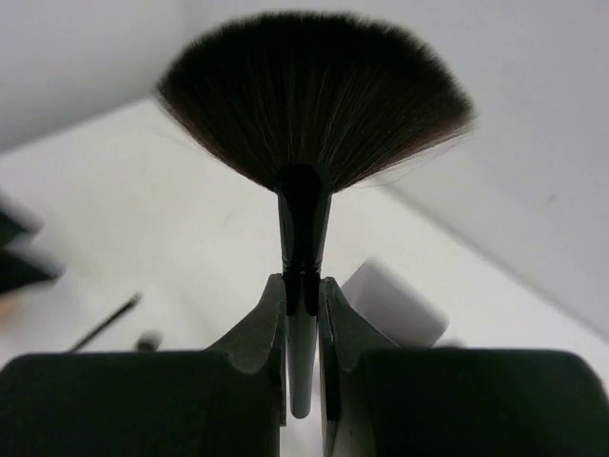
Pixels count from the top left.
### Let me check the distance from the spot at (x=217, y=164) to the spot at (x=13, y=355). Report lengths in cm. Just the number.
37.8

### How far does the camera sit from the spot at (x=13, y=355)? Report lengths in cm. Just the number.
40.4

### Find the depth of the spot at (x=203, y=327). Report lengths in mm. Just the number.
442

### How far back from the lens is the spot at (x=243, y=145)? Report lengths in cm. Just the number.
9.8

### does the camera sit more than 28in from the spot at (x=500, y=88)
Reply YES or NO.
NO

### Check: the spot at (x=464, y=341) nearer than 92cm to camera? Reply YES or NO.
YES

